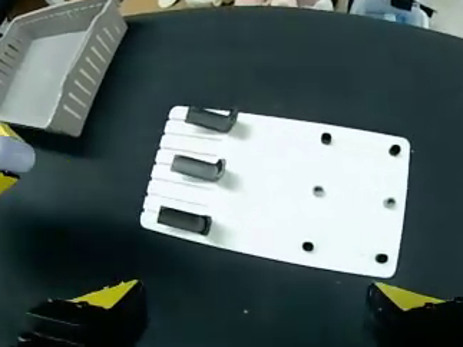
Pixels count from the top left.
the white pegboard seen at 294,188 span across ... 160 mm
the white pegboard seen at 294,188 z distance from camera ... 329 mm
